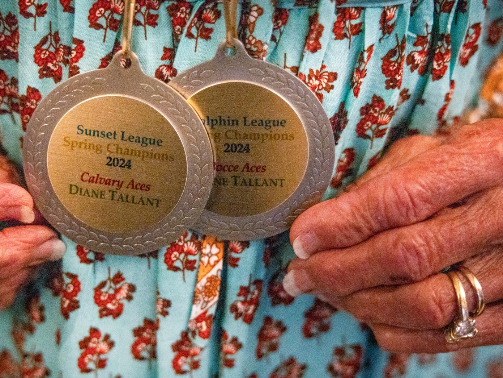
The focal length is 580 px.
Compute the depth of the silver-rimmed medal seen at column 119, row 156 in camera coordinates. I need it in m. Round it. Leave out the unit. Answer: 0.20
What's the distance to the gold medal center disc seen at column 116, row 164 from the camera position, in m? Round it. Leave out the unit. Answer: 0.20
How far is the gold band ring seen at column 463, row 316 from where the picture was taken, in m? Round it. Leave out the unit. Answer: 0.22
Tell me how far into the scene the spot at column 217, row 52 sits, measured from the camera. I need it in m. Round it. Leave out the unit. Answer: 0.20
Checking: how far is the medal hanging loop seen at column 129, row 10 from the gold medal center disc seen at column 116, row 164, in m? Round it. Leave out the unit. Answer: 0.05
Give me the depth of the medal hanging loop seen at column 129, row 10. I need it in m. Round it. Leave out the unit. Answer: 0.19
